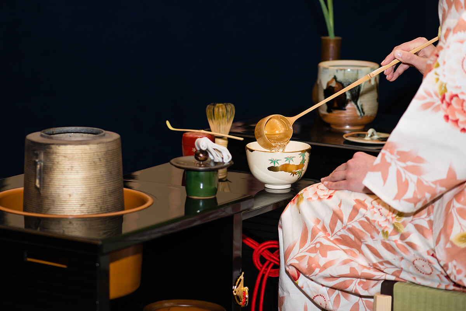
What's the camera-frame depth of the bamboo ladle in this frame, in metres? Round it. About 1.6 metres.
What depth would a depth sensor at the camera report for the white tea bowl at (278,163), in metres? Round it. Approximately 1.6 metres.
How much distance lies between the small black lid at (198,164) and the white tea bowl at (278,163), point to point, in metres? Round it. Straight line: 0.2 metres.
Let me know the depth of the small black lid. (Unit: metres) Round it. Close to 1.4 metres.
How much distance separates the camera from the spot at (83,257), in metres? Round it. It's 1.2 metres away.
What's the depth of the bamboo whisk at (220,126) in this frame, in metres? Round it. Looks like 1.7 metres.
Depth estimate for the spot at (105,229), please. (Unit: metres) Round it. Roughly 1.2 metres.
